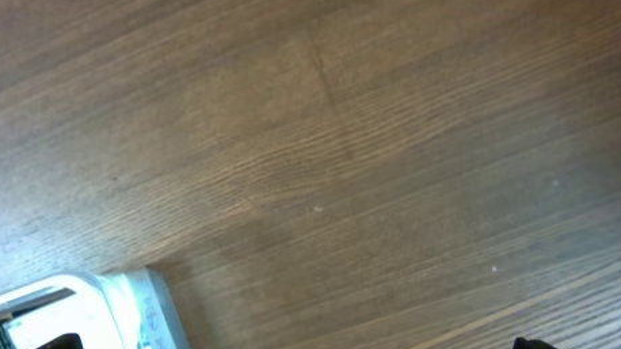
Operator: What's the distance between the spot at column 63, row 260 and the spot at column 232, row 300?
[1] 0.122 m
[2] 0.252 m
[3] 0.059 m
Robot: 1
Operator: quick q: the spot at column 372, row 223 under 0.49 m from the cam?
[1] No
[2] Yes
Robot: 2
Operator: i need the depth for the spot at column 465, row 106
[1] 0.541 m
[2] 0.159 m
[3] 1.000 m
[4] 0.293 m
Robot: 4
